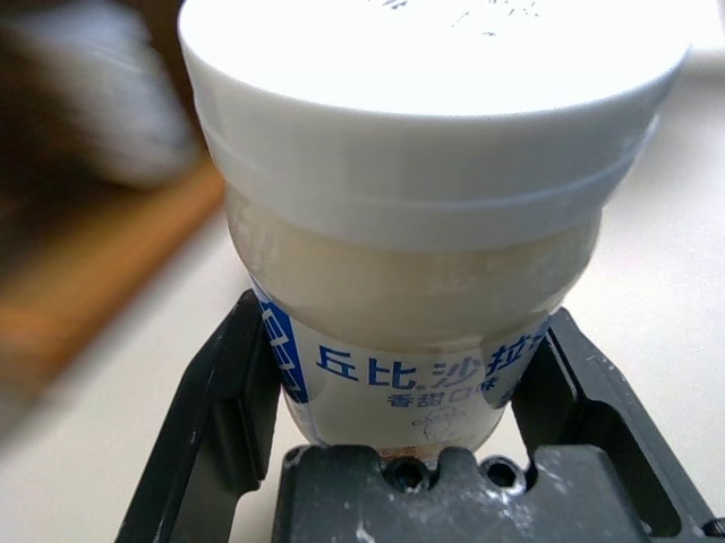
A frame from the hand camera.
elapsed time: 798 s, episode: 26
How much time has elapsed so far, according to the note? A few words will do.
798 seconds
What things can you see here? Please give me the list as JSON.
["jar with a white lid", "black gripper", "pale surface", "blurry brown object"]
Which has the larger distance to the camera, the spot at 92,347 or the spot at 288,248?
The spot at 92,347
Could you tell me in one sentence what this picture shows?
A black gripper is around a jar with a white lid and a blue-and-white label with Chinese writing, above a pale surface with a blurry brown area to the left.
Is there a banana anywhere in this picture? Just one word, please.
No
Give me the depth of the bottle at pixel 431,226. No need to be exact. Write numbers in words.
Five centimetres
